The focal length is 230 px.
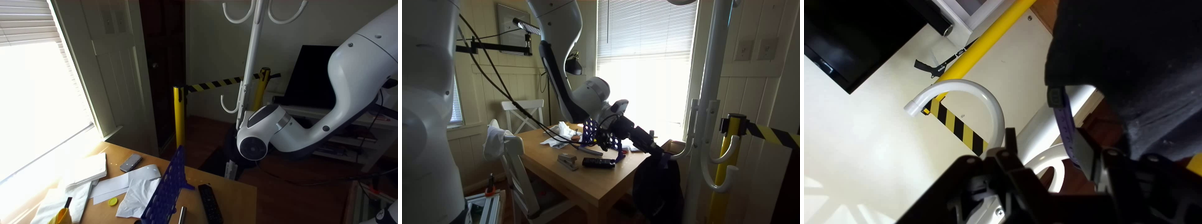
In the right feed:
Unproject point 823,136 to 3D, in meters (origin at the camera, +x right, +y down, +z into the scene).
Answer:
(-1.003, 0.129, 1.270)

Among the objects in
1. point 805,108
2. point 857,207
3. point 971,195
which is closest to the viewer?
point 971,195

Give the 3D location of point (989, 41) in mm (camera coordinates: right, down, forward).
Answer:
(-65, -303, 956)

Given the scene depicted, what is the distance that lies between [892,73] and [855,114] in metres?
0.32

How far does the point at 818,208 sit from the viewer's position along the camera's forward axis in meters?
1.29

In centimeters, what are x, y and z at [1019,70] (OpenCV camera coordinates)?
(10.7, -32.0, 167.9)

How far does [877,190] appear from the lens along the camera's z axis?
4.562 feet

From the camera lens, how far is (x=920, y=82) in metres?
1.43

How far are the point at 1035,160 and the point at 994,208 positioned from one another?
65mm

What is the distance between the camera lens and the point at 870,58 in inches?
42.98

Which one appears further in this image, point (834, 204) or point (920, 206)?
point (834, 204)

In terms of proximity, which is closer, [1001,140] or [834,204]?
[1001,140]

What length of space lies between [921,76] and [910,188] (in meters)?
0.72

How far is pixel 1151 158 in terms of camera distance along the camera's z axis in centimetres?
11.7

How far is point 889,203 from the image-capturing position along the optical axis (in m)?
1.42

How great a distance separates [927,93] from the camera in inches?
11.21

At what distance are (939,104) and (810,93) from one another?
2.937 feet

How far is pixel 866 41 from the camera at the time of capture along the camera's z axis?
109.9cm

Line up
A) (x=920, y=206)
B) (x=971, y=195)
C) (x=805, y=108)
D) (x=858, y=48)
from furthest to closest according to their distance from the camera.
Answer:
(x=805, y=108) → (x=858, y=48) → (x=971, y=195) → (x=920, y=206)

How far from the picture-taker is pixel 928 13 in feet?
3.64

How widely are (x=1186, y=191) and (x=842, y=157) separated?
1.59 meters

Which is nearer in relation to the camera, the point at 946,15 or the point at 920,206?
the point at 920,206

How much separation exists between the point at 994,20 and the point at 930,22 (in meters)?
0.37
